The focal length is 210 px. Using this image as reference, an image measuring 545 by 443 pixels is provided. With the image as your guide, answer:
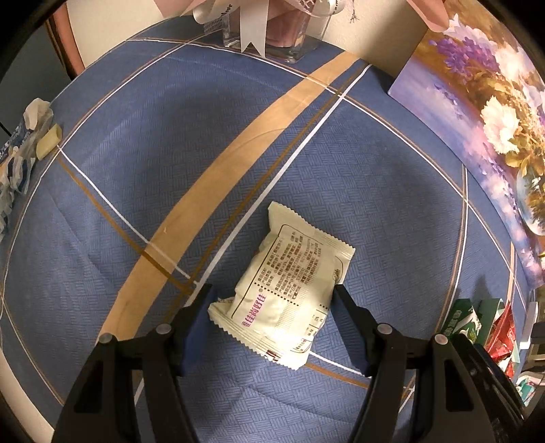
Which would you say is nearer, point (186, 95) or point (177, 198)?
point (177, 198)

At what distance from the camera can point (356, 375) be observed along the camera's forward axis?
0.382 feet

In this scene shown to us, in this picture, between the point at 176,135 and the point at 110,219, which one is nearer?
the point at 110,219

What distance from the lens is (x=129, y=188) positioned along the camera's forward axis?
0.13 meters

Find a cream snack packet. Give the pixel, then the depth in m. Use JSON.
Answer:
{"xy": [286, 293], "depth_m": 0.110}

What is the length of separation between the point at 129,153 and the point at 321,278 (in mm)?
175

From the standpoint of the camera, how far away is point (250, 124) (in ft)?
0.51

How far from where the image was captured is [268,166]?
0.482 ft

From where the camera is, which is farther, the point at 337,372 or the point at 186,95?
the point at 186,95

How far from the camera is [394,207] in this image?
153mm

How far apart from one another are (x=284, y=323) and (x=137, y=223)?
0.383 feet

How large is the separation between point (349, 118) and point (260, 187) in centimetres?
12.1

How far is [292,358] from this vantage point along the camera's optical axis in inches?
4.17

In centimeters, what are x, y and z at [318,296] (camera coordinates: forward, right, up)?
(11.1, 2.7, -3.5)

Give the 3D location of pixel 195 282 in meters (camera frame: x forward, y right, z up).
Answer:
(0.121, -0.047, -0.030)

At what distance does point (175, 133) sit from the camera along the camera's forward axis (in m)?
0.15

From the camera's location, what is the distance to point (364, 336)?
0.07 m

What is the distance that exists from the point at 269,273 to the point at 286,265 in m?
0.01
